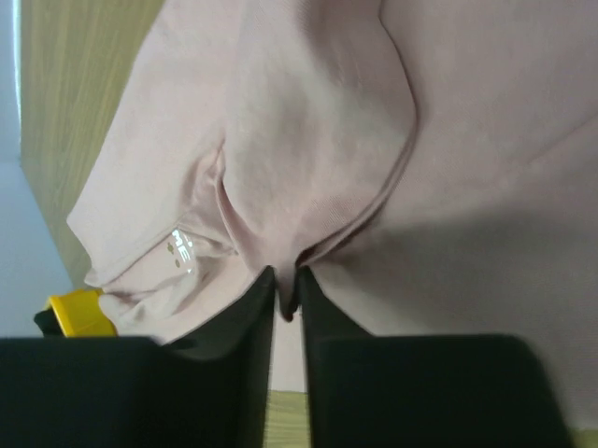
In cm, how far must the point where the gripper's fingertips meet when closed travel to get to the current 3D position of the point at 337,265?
2.7

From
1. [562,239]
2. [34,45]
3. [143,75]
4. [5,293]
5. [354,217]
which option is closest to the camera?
[562,239]

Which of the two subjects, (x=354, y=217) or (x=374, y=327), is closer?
(x=354, y=217)

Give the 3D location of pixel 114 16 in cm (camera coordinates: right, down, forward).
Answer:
(-13.3, -14.9, 25.8)

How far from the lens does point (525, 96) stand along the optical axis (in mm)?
99

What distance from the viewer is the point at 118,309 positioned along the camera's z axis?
0.454m

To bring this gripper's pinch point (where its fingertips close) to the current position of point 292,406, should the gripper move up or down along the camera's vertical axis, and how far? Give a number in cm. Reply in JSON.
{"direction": "down", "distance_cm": 10.0}

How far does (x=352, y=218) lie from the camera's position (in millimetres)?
142

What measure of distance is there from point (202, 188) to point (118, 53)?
0.471 ft

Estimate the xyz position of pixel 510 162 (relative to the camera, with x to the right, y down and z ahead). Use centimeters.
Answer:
(6.1, -1.8, 10.6)

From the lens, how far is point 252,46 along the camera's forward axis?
0.136 meters

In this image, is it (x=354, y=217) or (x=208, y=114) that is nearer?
(x=354, y=217)

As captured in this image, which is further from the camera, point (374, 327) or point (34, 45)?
point (34, 45)

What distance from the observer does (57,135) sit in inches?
18.38

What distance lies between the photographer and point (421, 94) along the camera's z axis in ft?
0.392

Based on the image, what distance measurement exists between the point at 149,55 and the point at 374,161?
0.176 m

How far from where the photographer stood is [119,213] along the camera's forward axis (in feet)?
1.212

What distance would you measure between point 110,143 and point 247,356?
12.14 inches

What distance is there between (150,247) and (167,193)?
0.084m

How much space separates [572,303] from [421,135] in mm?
68

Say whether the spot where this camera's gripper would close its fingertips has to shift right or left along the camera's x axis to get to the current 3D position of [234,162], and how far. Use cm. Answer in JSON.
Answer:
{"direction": "left", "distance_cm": 2.3}

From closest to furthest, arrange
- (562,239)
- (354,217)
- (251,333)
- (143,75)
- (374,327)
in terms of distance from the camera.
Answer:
(251,333)
(562,239)
(354,217)
(374,327)
(143,75)

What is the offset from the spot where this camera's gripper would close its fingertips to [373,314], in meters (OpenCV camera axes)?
(0.037, 0.019, 0.011)

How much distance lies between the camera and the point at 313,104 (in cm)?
12.8

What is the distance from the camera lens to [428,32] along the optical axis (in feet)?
0.369

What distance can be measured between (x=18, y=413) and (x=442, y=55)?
12.5cm

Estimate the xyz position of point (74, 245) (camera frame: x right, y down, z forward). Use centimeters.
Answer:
(-37.4, 3.1, 59.8)
